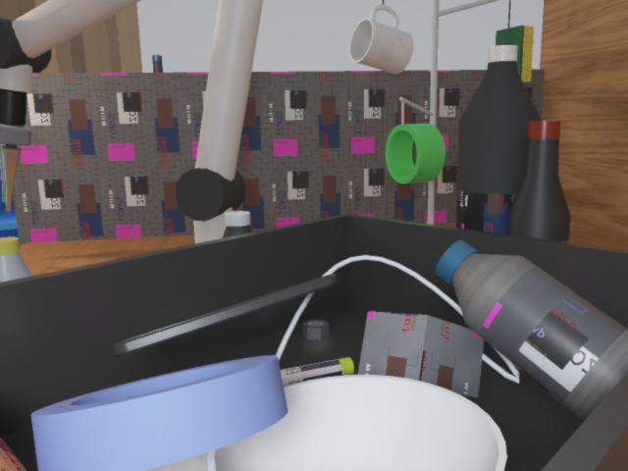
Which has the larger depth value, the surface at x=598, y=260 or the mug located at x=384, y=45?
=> mug located at x=384, y=45
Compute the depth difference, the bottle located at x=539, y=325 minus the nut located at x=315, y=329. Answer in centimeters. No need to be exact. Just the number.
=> -27
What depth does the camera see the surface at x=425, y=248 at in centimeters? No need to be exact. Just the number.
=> 59
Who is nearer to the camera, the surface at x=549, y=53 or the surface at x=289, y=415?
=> surface at x=289, y=415
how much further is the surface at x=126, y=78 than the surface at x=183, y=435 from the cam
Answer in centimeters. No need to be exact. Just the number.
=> 91
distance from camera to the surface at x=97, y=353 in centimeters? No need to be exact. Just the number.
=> 45
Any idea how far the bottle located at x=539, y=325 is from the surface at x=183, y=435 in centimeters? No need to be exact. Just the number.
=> 22
